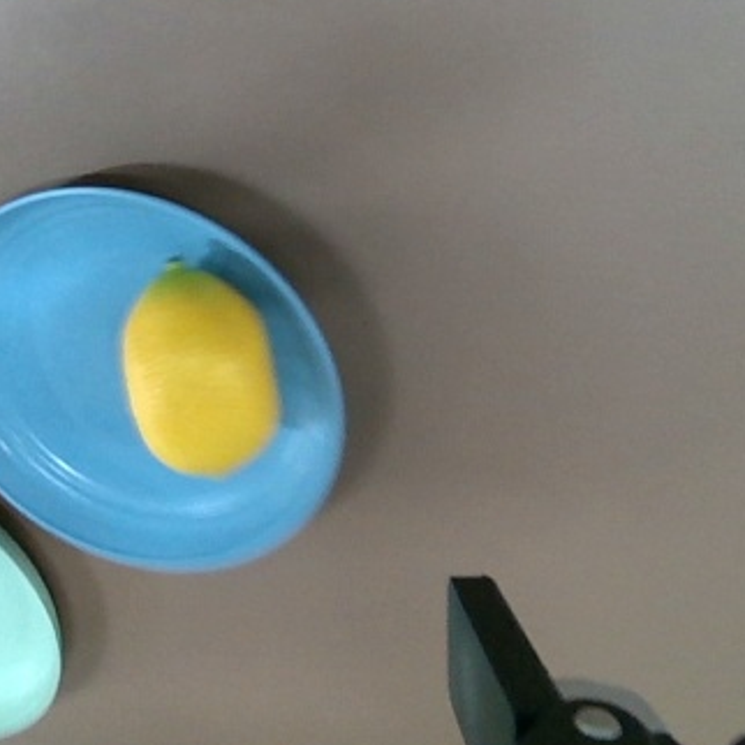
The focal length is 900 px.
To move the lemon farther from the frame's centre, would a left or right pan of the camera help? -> right
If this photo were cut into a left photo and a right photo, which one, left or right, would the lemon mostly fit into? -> left
